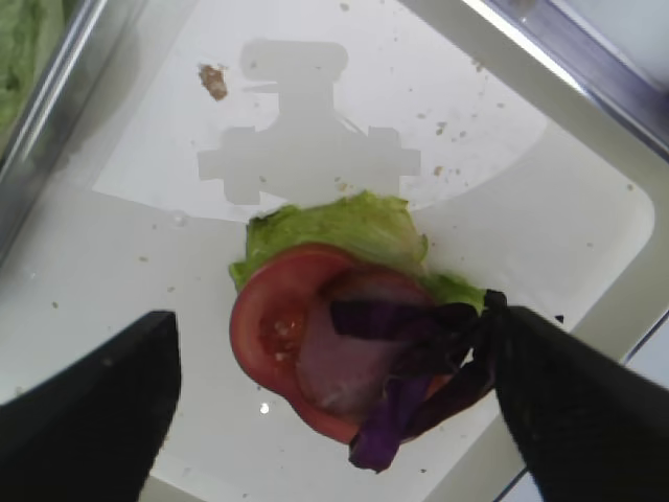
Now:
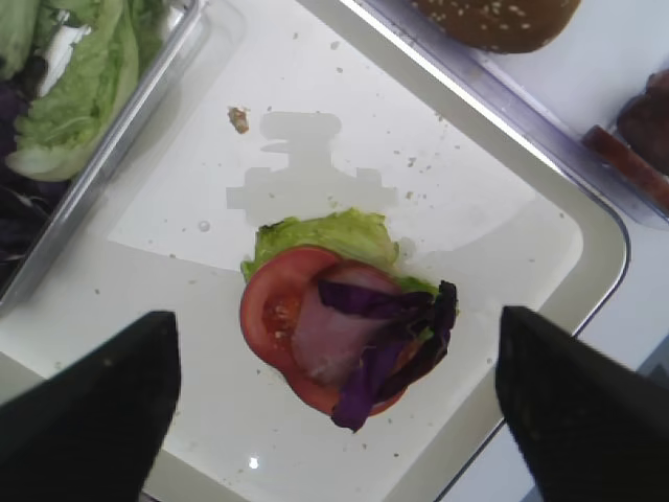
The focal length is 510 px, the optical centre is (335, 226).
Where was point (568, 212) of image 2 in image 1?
[638, 183]
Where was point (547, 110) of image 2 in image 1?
[618, 52]
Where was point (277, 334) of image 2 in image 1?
[278, 356]
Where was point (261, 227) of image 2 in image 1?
[252, 219]
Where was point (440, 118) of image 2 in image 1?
[479, 68]
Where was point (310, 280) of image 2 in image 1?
[317, 292]
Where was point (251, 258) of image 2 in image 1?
[241, 258]
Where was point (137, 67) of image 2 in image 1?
[61, 17]
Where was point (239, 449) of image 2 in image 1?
[242, 471]
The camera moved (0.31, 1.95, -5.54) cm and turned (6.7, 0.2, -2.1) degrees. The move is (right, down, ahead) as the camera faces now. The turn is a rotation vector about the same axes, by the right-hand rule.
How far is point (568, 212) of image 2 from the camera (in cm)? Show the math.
Same point in image 1: (638, 183)
Lens distortion: small
Corrected for the turn = (638, 183) rotated by (-6.7, -0.2, 2.1) degrees = (635, 254)
Parallax in x = 635 - 568 = 67 px
Pixels from centre = 635 - 335 = 300 px
Depth = (focal length * move right - pixels from centre * move ahead) / parallax = (510 * 0.31 - 300 * (-5.54)) / 67 = (158.1 - (-1662)) / 67 = 1820.1 / 67 = 27.2 cm
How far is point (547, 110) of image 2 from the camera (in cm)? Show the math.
Same point in image 1: (618, 52)
Lens distortion: small
Corrected for the turn = (618, 52) rotated by (-6.7, -0.2, 2.1) degrees = (612, 127)
Parallax in x = 612 - 547 = 65 px
Pixels from centre = 612 - 335 = 277 px
Depth = (focal length * move right - pixels from centre * move ahead) / parallax = (510 * 0.31 - 277 * (-5.54)) / 65 = (158.1 - (-1534.58)) / 65 = 1692.68 / 65 = 26.0 cm
